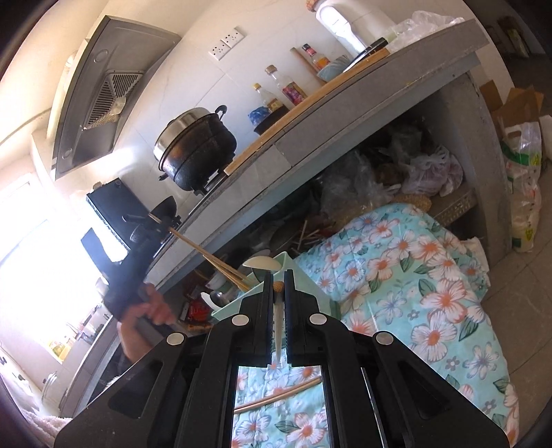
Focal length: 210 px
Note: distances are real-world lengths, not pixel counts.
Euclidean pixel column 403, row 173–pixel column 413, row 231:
31.9cm
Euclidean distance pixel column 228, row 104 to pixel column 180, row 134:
39.6cm
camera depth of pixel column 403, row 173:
57.2cm
